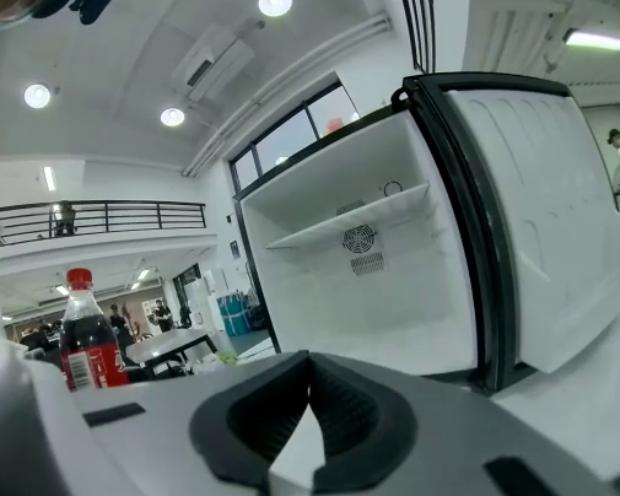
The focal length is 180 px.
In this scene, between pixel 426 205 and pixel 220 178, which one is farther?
pixel 220 178

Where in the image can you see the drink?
[85,332]

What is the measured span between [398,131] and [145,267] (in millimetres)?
6184

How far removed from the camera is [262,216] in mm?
463

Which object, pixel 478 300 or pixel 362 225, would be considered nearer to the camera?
pixel 478 300

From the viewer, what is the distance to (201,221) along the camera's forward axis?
4.76 metres

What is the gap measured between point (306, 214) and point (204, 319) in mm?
5351

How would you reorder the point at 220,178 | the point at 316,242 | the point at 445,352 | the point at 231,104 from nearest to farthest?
1. the point at 445,352
2. the point at 316,242
3. the point at 231,104
4. the point at 220,178

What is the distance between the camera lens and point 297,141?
3.81 m

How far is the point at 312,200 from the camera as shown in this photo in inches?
18.58

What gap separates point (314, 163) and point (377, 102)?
3.64m

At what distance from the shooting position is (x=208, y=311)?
14.631 feet

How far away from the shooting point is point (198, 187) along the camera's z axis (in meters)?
4.88

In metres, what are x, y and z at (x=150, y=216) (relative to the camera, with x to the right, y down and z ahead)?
(-3.747, -0.800, 3.619)

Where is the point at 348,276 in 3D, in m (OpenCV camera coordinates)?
(0.111, 0.084, 0.528)

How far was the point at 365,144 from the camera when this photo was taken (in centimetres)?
31.3

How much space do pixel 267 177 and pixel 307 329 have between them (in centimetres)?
39.8

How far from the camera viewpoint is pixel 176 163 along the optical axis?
4.18 meters
